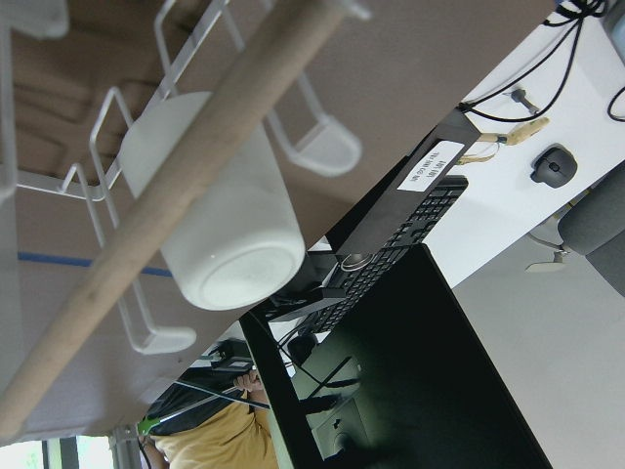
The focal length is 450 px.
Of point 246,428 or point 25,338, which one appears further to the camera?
point 246,428

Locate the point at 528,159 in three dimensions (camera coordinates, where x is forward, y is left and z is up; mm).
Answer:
(765, -365, 124)

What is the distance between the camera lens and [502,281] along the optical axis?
2280mm

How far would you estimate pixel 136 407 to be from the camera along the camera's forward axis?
0.677 m

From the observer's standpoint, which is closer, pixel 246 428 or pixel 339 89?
pixel 339 89

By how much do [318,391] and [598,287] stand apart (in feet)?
5.921

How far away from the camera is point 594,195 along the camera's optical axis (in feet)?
5.817

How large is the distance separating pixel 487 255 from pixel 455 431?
25.64 inches

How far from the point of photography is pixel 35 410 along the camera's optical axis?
56.5 centimetres

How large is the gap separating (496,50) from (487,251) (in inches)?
28.20

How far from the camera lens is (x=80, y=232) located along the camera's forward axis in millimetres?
360

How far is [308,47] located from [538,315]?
7.663 feet

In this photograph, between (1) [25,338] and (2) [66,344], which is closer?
(2) [66,344]

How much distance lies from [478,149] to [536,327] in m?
1.755

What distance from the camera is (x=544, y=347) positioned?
2.090 m

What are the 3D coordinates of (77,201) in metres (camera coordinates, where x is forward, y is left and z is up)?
(0.334, 0.175, 0.023)

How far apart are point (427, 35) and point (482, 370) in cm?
31.8

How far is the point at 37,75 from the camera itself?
0.254m

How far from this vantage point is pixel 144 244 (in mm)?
132

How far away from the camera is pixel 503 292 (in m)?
2.265

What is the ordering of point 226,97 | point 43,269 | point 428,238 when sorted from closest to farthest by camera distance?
point 226,97
point 43,269
point 428,238

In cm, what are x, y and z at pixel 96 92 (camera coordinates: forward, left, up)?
(27.5, 13.3, 8.6)

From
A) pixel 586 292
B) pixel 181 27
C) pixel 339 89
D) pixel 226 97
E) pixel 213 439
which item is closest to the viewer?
pixel 226 97
